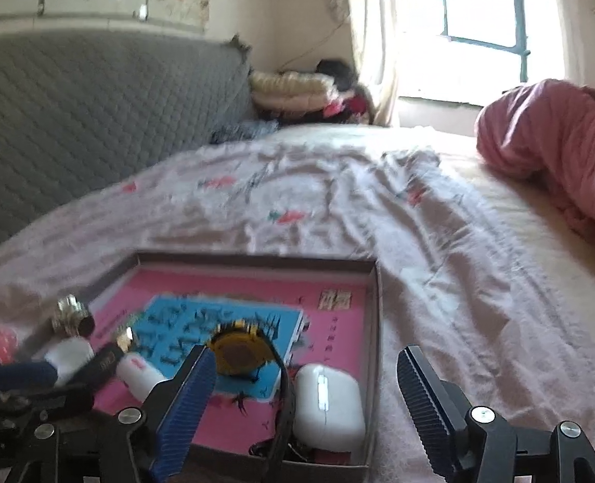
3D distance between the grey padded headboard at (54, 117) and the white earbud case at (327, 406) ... 96 cm
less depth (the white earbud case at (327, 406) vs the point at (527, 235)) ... The white earbud case at (327, 406)
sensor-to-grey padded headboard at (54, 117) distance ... 65 cm
